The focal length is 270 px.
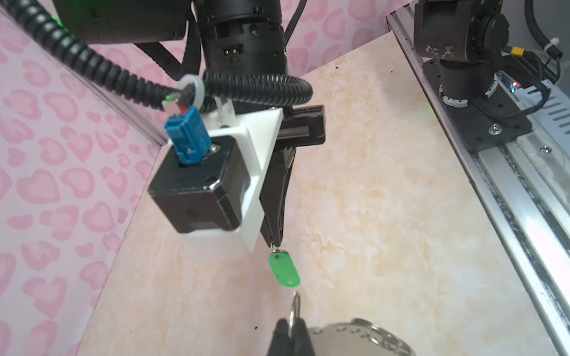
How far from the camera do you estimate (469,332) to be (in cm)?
25.3

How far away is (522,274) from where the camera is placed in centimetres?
25.7

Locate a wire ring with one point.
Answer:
[294,306]

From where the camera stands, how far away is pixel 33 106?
0.60 metres

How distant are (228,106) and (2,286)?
0.62 m

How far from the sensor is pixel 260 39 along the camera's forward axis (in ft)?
0.55

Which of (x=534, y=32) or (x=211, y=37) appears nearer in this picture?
(x=211, y=37)

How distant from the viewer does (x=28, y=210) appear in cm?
54.0

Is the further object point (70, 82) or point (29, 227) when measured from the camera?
point (70, 82)

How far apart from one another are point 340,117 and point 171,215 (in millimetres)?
445

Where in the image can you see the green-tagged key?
[283,271]

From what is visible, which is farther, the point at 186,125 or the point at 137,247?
the point at 137,247

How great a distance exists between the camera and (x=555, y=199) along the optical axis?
276 mm

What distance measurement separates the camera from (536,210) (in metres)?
0.28

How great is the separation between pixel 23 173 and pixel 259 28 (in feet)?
2.12

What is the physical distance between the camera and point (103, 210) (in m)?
0.67

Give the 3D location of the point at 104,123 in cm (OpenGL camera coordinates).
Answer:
(-48.8, 13.9, -73.6)

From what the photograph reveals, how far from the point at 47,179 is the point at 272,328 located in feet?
1.88

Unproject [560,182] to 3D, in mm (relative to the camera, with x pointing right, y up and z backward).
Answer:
(290, -4, -280)
